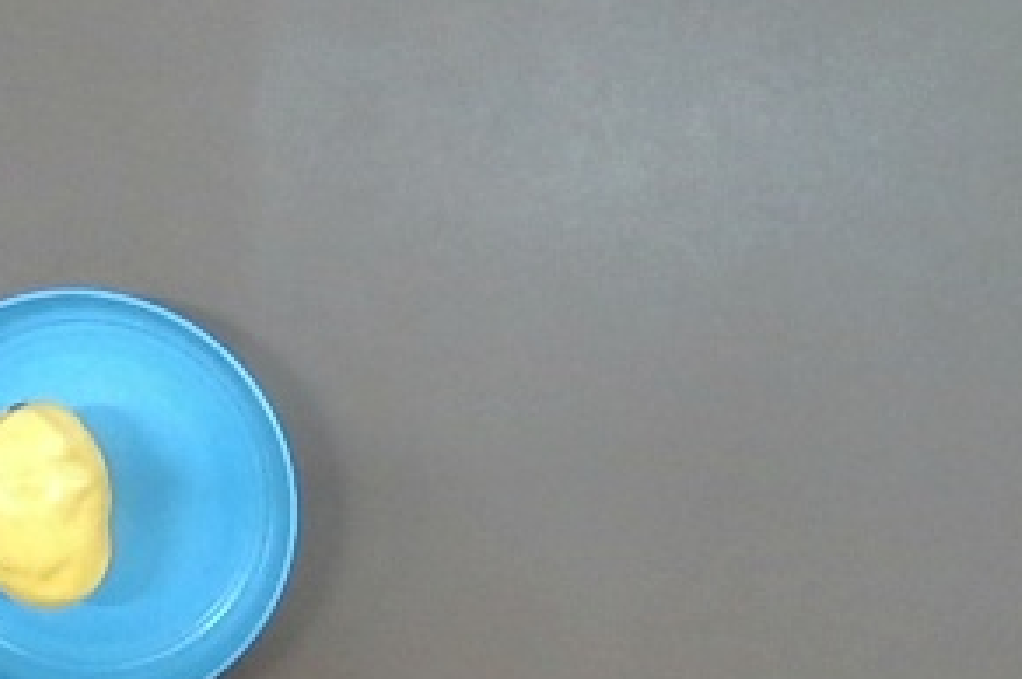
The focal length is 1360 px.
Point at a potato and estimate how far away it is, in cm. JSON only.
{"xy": [33, 505], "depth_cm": 57.7}
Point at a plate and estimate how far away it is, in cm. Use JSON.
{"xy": [218, 505], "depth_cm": 62.5}
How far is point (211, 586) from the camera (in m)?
0.630
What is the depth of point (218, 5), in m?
0.596
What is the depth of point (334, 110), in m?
0.604
